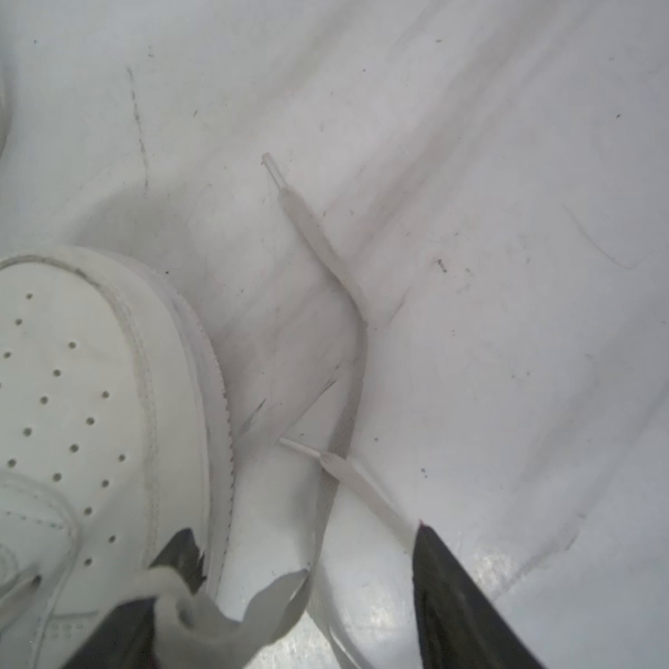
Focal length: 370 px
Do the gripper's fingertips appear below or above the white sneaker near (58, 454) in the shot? Below
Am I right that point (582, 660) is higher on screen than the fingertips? No
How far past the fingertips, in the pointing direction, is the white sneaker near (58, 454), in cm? 1.5
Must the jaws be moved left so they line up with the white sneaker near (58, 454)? Yes
